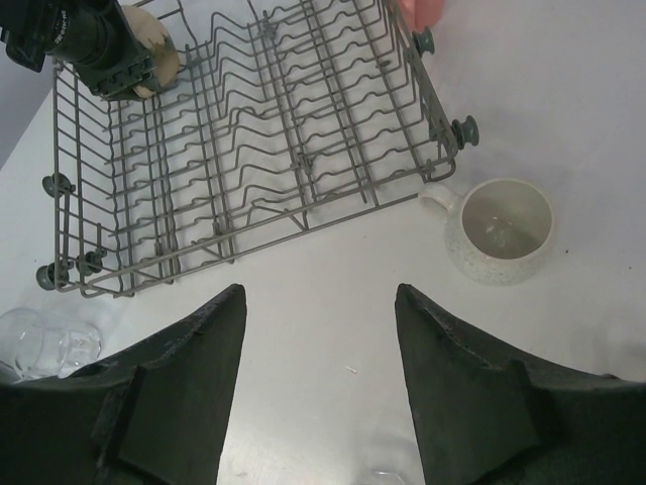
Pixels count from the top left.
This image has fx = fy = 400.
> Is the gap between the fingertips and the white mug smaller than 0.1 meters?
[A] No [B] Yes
[A]
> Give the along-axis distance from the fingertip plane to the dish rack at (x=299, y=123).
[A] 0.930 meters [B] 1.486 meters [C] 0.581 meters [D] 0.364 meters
[D]
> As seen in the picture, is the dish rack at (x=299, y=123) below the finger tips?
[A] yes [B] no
[B]
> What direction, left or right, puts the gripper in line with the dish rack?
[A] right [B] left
[B]
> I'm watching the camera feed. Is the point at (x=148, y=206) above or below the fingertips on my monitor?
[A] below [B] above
[B]
